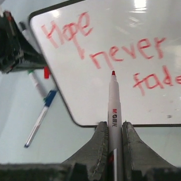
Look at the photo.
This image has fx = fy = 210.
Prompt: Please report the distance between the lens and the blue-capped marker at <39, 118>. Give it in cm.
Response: 49.1

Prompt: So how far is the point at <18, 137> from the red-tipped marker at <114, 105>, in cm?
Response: 42.4

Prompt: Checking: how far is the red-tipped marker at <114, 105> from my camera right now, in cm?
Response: 14.8

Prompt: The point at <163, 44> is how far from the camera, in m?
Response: 0.259

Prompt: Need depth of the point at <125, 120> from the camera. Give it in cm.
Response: 34.5

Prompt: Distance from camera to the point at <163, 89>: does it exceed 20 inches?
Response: Nope.

